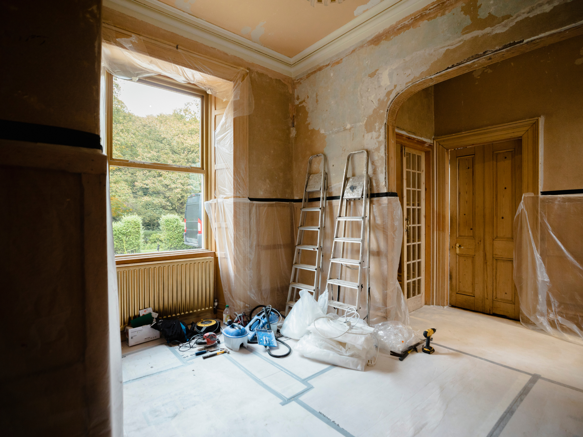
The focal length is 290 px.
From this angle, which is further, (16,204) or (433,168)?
(433,168)

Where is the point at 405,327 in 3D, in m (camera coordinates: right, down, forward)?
(1.11, 1.06, 2.84)

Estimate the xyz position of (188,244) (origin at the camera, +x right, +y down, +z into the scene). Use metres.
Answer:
(-1.25, 0.32, 3.57)

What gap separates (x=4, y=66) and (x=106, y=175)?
0.31 meters

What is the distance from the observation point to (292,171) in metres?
4.02

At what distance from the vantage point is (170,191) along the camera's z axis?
3397 mm

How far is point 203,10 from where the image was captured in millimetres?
2915

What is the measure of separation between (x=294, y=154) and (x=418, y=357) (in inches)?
110

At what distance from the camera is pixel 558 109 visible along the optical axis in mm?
3023

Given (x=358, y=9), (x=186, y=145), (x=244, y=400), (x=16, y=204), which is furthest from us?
(x=186, y=145)

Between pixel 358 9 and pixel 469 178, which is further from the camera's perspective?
pixel 469 178

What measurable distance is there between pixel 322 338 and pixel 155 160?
2579 millimetres

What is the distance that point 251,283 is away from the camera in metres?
3.54

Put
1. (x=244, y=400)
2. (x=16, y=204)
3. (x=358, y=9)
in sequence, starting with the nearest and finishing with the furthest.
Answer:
(x=16, y=204) → (x=244, y=400) → (x=358, y=9)

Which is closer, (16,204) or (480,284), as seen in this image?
(16,204)

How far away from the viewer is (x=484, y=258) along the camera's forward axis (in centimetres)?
376

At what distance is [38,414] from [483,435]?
2.10 metres

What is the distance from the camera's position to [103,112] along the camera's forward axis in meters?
1.76

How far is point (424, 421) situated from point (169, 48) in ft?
12.4

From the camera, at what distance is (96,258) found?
2.59ft

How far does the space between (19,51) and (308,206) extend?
325cm

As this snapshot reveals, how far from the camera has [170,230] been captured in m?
3.42

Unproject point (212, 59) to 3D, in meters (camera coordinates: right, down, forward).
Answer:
(-0.87, -1.76, 3.23)
